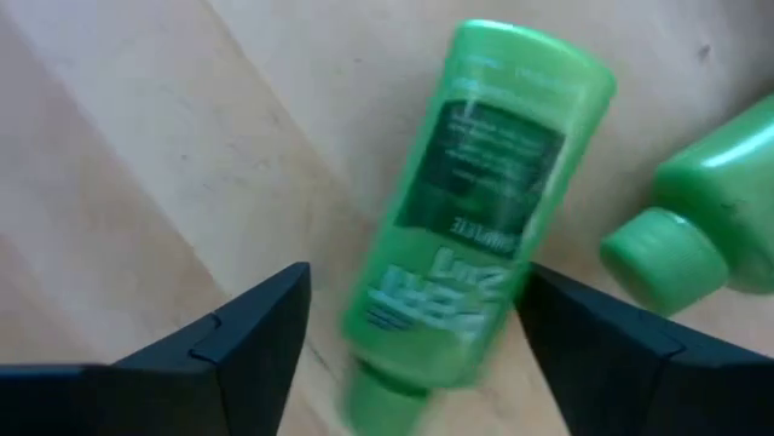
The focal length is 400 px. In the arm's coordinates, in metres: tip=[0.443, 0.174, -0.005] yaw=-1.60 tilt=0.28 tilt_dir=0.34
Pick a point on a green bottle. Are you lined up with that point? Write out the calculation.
Green bottle: pixel (478, 206)
Going straight down, the gripper lands at: (424, 285)
Offset right in the picture ≈ 0.010 m
Offset up in the picture ≈ 0.024 m
Picture right, in the arm's axes = (cos(yaw), sin(yaw)) = (cos(-1.60), sin(-1.60)) = (-0.029, -1.000)
Picture up, in the arm's axes = (-sin(yaw), cos(yaw)) = (1.000, -0.029)
Move = offset right * picture right + offset up * picture up = 0.010 * (-0.029, -1.000) + 0.024 * (1.000, -0.029) = (0.024, -0.011) m
New position = tip + move = (0.443, 0.174) + (0.024, -0.011) = (0.467, 0.163) m
Distance to move = sqrt(0.024^2 + (-0.011)^2) = 0.026 m
Lined up (within 0.02 m)? 0.026 >= 0.02, so no
